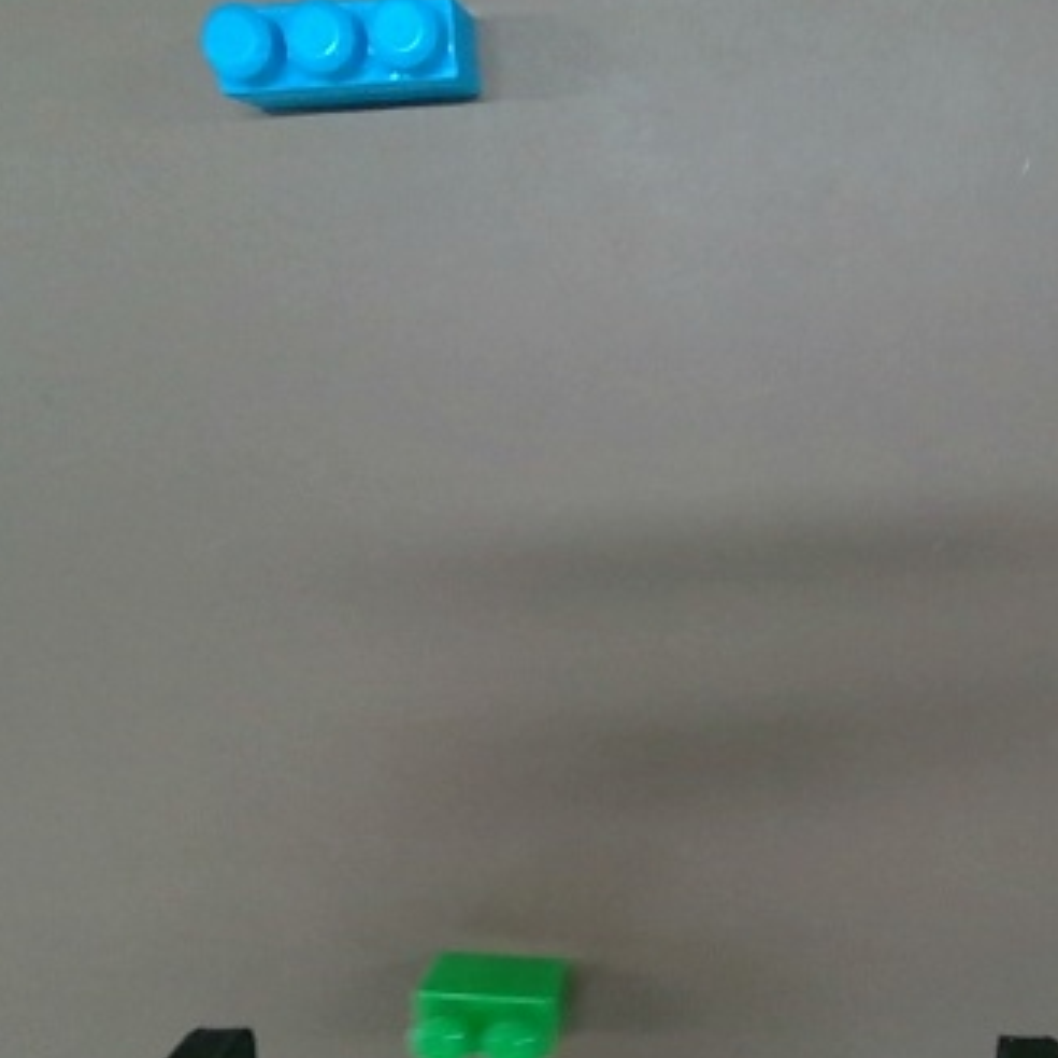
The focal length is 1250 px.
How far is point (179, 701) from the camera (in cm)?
57.6
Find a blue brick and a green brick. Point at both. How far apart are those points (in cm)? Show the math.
Blue brick: pixel (340, 49), depth ≈ 46.1 cm
Green brick: pixel (498, 1011), depth ≈ 56.7 cm
Gap in the image plane ≈ 39.4 cm
Depth gap = 56.7 - 46.1 = 10.6 cm
Total distance = √(gap in the image plane² + depth gap²) = √(39.4² + 10.6²) = 40.8 cm
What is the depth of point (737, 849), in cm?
58.1
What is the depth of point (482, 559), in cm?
55.4
